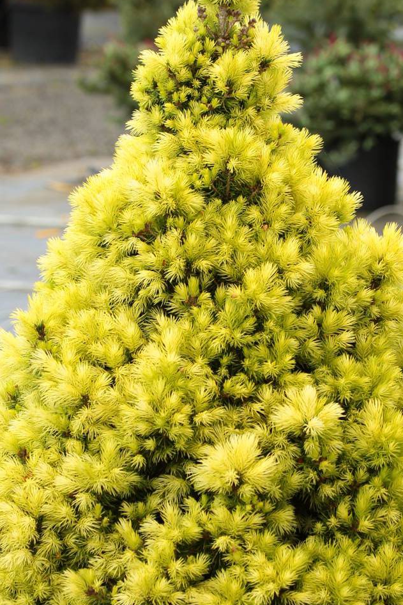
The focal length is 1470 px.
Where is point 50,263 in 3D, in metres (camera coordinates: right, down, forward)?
(-0.26, -0.07, 2.58)

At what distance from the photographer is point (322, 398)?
7.74 ft

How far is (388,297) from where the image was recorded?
2.47 m

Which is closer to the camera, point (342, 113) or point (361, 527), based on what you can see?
point (361, 527)

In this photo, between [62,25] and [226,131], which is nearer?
[226,131]

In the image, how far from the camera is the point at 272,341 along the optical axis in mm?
2389

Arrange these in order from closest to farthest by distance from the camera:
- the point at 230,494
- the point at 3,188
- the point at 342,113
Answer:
the point at 230,494 < the point at 342,113 < the point at 3,188

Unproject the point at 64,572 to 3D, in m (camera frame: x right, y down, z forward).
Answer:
(-0.22, 0.43, 2.35)

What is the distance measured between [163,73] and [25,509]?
30.4 inches

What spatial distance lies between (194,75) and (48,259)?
1.36ft

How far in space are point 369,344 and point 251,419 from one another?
9.7 inches

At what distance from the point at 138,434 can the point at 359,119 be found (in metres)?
9.03

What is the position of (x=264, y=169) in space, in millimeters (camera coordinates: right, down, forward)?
(105, -222, 2454)

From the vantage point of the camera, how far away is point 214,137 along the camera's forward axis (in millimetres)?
2444

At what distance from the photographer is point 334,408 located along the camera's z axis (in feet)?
7.55

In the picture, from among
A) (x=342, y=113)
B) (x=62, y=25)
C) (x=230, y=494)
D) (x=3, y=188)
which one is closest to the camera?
(x=230, y=494)

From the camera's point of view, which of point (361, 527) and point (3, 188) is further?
point (3, 188)

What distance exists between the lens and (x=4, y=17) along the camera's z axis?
24553 mm

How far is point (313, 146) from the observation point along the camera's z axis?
2.59 metres

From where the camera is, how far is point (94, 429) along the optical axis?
2354 mm

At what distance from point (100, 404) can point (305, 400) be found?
329 mm

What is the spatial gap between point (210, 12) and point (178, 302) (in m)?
0.52

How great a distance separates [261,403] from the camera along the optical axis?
2353mm
